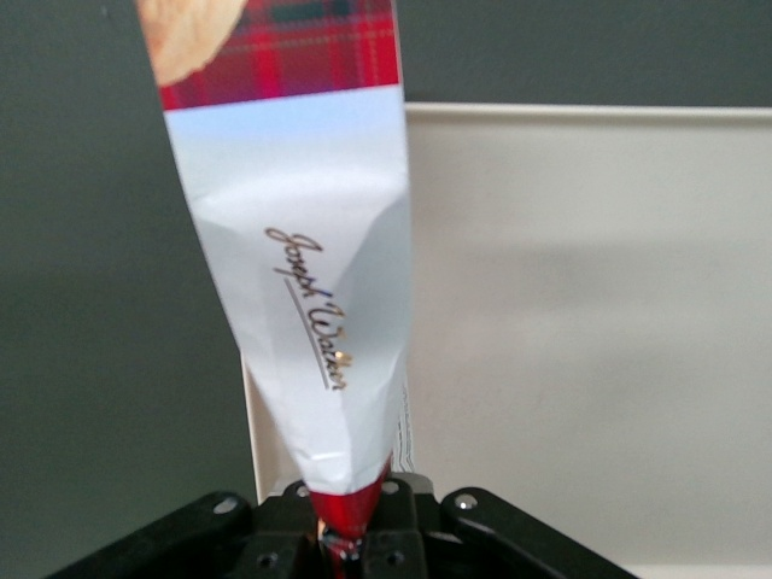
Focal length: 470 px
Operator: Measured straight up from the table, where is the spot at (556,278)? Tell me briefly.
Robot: Its height is 0.0 cm.
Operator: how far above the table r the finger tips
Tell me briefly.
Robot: The drop is 8.0 cm.
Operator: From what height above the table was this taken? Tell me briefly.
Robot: It's 21.6 cm up.
